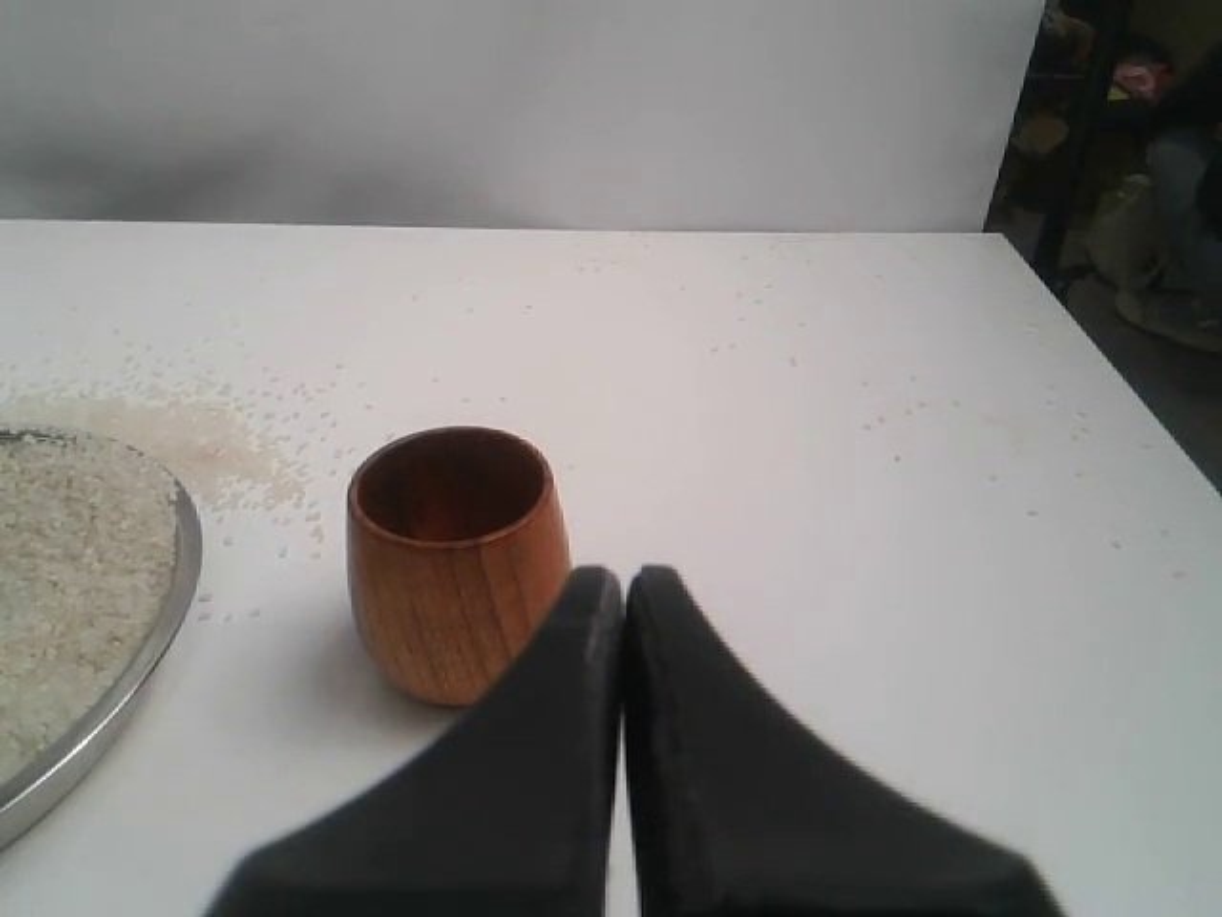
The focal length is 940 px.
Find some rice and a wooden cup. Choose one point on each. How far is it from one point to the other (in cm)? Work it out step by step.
Rice: pixel (86, 505), depth ≈ 36.1 cm
Wooden cup: pixel (455, 524), depth ≈ 35.6 cm
Offset in the image plane ≈ 14.1 cm
Depth offset = 36.1 - 35.6 = 0.5 cm
Straight-line distance = sqrt(offset in the image plane^2 + depth offset^2) = sqrt(14.1^2 + 0.5^2) = 14.1 cm
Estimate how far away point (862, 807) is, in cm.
6.7
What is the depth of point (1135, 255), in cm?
246.8
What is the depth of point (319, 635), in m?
0.353
